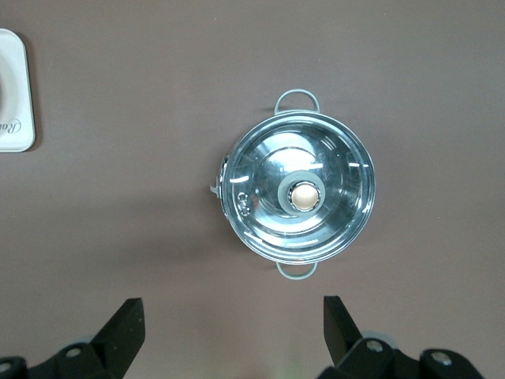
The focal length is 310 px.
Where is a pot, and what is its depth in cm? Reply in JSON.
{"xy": [295, 187], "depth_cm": 44.2}
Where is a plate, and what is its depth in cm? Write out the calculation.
Pixel: (16, 114)
Endpoints: (17, 36), (17, 151)
Span in pixels = 151 - 36 = 115 px
Real span ≈ 20.9 cm
Distance = focal length · real span / span in pixels = 310 · 20.9 / 115 = 56.3 cm
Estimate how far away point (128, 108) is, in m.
0.579
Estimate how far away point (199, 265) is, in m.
0.626
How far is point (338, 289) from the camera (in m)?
0.637
